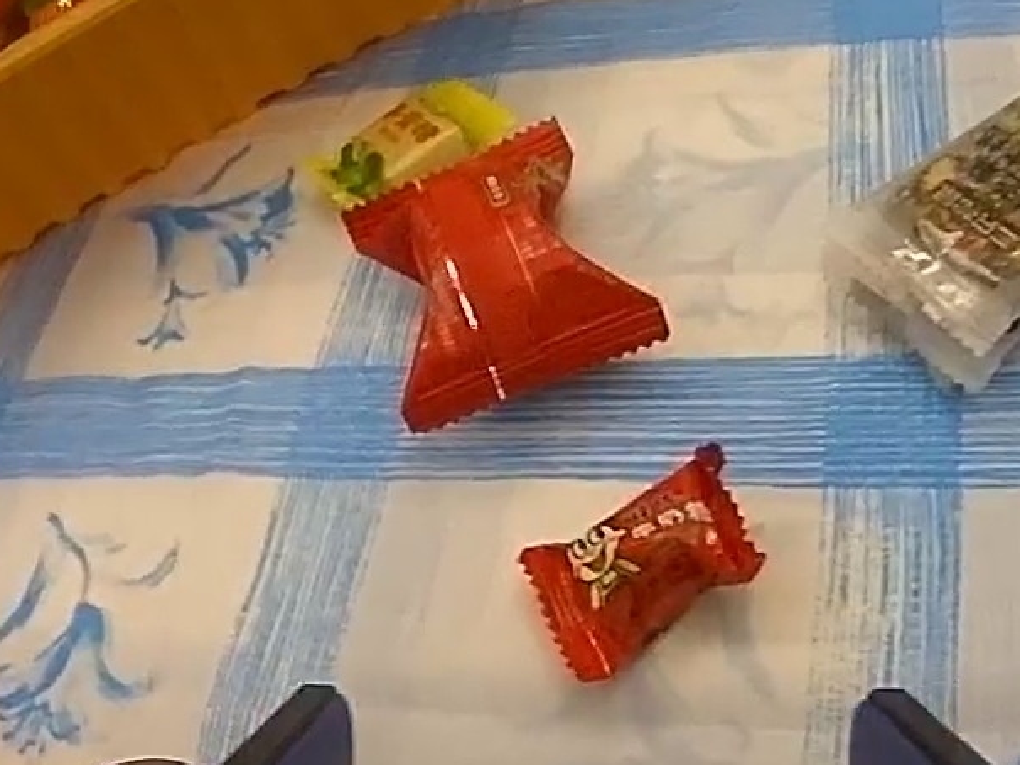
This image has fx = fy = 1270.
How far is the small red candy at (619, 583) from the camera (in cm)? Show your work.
Actual span ≈ 3.7 cm
Endpoints: (545, 626), (741, 514)
Apparent span = sqrt((741 - 545)^2 + (626 - 514)^2) = 226 px
Distance from the camera = focal length * actual span / apparent span = 1270 * 3.7 / 226 = 20.8 cm
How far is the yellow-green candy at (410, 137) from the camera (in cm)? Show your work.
Actual span ≈ 4.9 cm
Endpoints: (314, 181), (497, 99)
Apparent span = sqrt((497 - 314)^2 + (181 - 99)^2) = 201 px
Distance from the camera = focal length * actual span / apparent span = 1270 * 4.9 / 201 = 31.0 cm
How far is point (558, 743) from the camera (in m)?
0.208
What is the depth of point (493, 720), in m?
0.214
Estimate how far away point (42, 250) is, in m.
0.325
